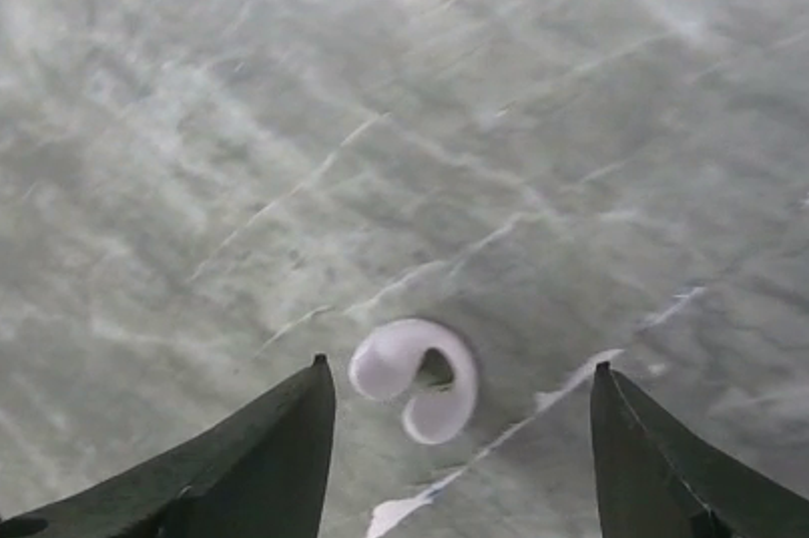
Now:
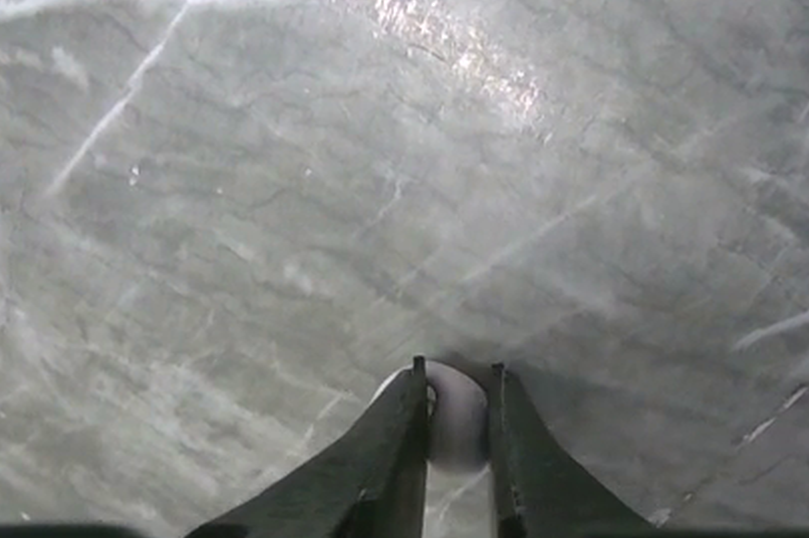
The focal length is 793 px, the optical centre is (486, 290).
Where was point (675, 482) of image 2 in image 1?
[717, 248]
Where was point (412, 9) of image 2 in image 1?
out of view
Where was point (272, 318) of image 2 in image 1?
[317, 16]
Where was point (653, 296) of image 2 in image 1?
[747, 26]
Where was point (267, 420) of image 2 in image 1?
[284, 142]
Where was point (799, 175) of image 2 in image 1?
out of view
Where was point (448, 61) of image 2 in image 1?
out of view
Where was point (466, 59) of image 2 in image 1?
out of view
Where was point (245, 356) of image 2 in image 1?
[276, 61]
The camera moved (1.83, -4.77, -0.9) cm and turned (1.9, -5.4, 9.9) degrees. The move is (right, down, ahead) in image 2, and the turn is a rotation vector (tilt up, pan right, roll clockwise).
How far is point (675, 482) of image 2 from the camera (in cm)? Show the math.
Match in image 1: (717, 248)
Lens distortion: small
Corrected for the turn = (717, 248) rotated by (-1.9, 5.4, -9.9) degrees = (791, 226)
Shift in y = 226 - 482 = -256 px
Pixels from centre = 226 - 290 = -64 px
Depth = (focal length * move down - pixels from centre * move ahead) / shift = (793 * (-4.77) - (-64) * (-0.9)) / (-256) = (-3782.61 - 57.6) / (-256) = -3840.21 / (-256) = 15.0 cm
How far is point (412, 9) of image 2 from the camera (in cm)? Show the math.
Match in image 1: out of view, so can't triangulate
Depth: about 12.7 cm
